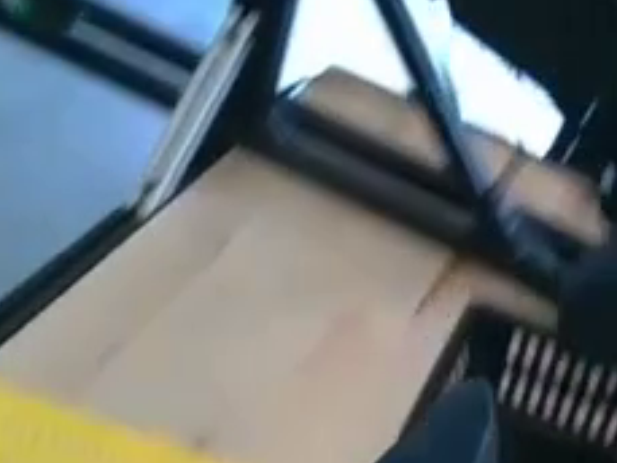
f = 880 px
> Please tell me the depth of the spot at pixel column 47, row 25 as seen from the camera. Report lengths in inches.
roughly 29.3 inches
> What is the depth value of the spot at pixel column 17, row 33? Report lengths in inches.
roughly 29.6 inches
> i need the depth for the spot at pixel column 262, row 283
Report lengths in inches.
roughly 23.5 inches
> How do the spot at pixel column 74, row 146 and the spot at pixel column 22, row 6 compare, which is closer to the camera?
the spot at pixel column 22, row 6
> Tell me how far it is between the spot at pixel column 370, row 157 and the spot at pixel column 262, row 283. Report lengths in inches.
roughly 6.5 inches
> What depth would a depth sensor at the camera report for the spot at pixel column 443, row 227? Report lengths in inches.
roughly 26.2 inches
